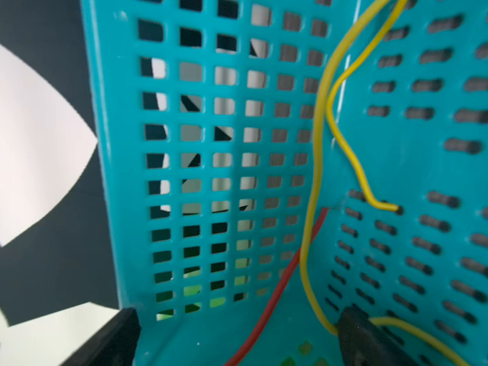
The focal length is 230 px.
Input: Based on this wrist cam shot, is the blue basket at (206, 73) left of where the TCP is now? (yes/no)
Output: yes
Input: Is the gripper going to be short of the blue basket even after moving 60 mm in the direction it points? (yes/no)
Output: no
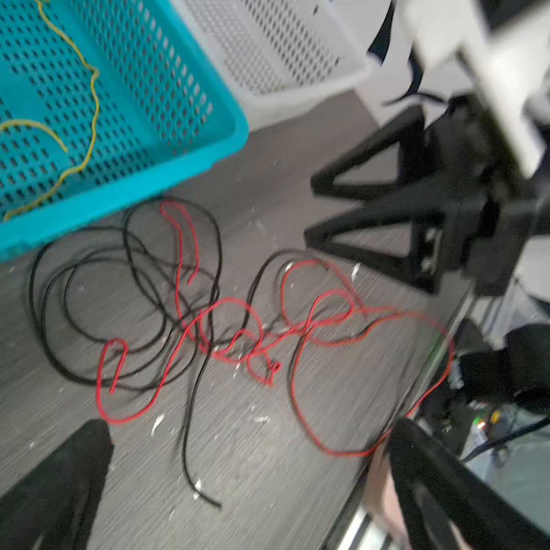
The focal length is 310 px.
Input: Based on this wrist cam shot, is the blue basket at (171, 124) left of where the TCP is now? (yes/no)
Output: yes
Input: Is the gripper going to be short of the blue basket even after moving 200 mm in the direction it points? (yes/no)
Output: yes
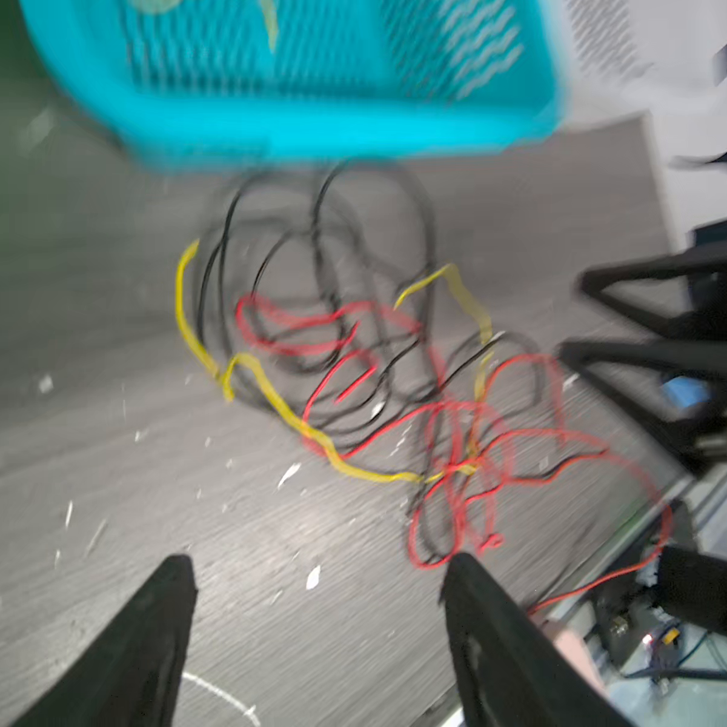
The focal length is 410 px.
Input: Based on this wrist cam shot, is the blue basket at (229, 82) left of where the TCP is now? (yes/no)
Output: yes
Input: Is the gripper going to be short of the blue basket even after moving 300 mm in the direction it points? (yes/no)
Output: no
